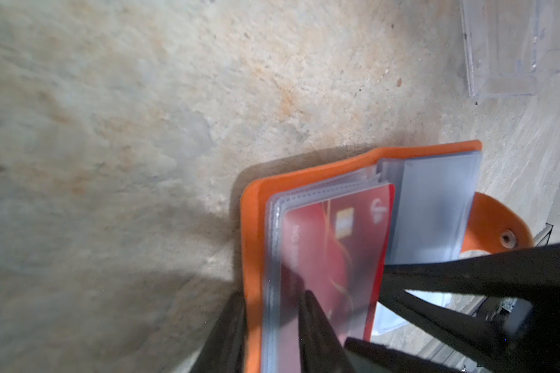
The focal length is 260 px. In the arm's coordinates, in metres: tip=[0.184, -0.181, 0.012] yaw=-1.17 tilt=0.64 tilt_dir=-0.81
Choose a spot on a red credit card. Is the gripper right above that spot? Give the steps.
Red credit card: pixel (334, 233)
Spot straight below the gripper: (268, 306)
Error right in the image ≈ 0.024 m
Error up in the image ≈ 0.023 m
Image right, in the arm's axes = (cos(yaw), sin(yaw)) = (cos(-1.17), sin(-1.17)) = (0.390, -0.921)
Image up, in the arm's axes = (-sin(yaw), cos(yaw)) = (0.921, 0.390)
Move = error right * image right + error up * image up = 0.024 * (0.390, -0.921) + 0.023 * (0.921, 0.390) = (0.031, -0.013) m
New position = tip + move = (0.184, -0.181) + (0.031, -0.013) = (0.215, -0.194) m
Distance to move = sqrt(0.031^2 + (-0.013)^2) = 0.034 m
Lined up (within 0.02 m)? 0.034 >= 0.02, so no
